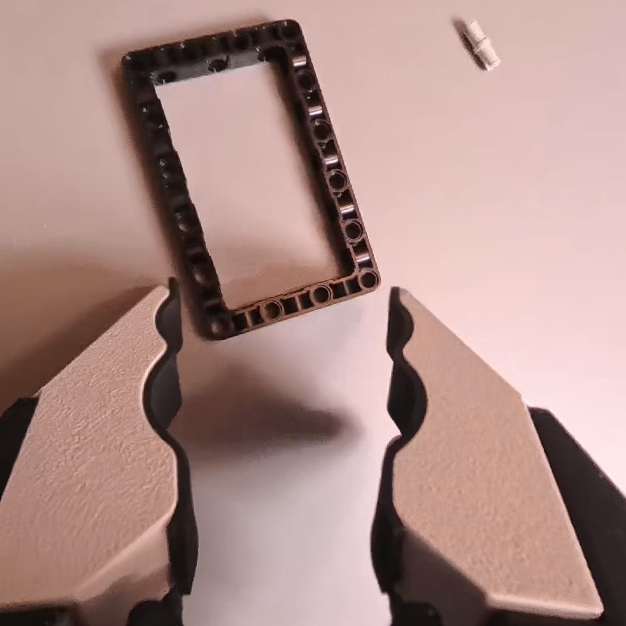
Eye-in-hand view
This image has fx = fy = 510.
What depth would a depth sensor at the camera report for the spot at pixel 111,590 in m? Number only.
Answer:
0.061
The spot at pixel 512,355 is how far from the camera in m? Number only.
Answer:
0.179
Which object lies further away from the lens, the spot at pixel 405,556 or the spot at pixel 346,351?
Answer:
spot at pixel 346,351
From where this photo was taken, how far away is the spot at pixel 351,39 in m? Number only.
Answer:
0.175
Next, the distance between the spot at pixel 111,590 and the spot at pixel 346,351. [m] Number only.
Answer:
0.113
Need depth of the spot at pixel 72,27 from the camera. [m] Number only.
Answer:
0.155
What's the distance to the spot at pixel 625,567 from the camera position in m? Number only.
Answer:
0.065
How far is the spot at pixel 351,39 located from the spot at pixel 625,567 in m? Number only.
Answer:
0.167
